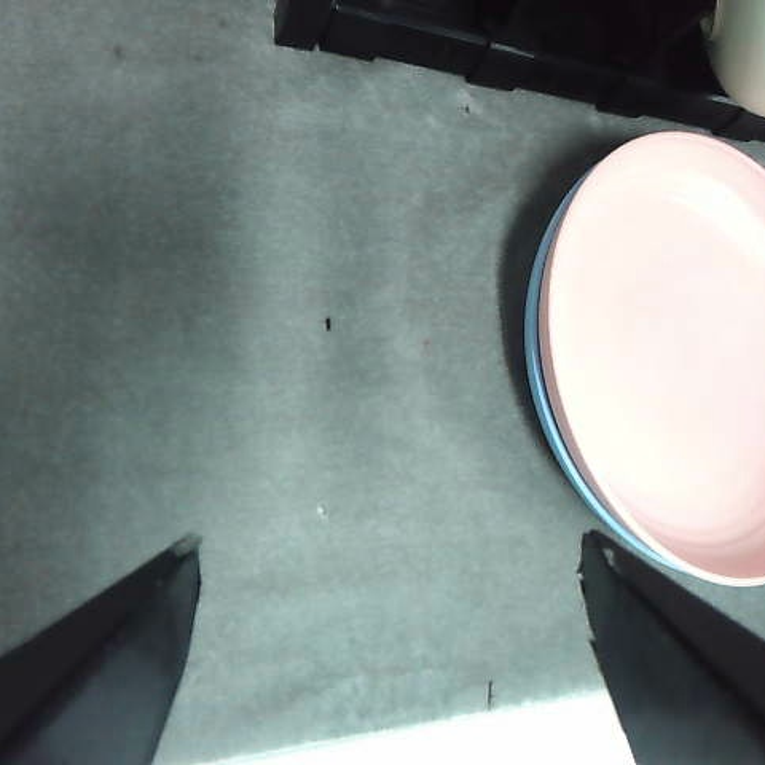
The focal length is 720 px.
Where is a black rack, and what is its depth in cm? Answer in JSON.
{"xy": [627, 56], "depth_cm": 34.1}
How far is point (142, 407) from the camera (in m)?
0.251
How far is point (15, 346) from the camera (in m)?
0.237
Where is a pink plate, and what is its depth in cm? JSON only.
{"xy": [702, 357], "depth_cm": 35.2}
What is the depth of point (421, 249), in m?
0.305
